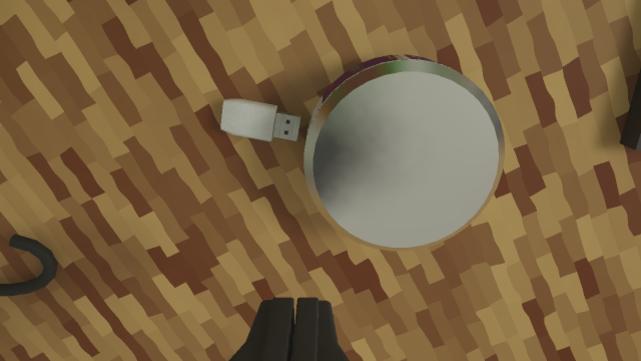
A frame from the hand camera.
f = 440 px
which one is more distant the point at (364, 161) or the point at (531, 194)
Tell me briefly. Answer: The point at (531, 194) is further.
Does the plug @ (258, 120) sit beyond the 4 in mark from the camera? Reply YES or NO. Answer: YES
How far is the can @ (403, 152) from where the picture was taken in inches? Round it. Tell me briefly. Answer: Roughly 7 in from the viewpoint.
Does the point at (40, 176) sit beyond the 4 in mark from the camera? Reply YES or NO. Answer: YES
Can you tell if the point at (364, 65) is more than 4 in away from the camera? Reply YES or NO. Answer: YES
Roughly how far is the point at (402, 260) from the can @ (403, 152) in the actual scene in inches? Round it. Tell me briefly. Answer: 3 in
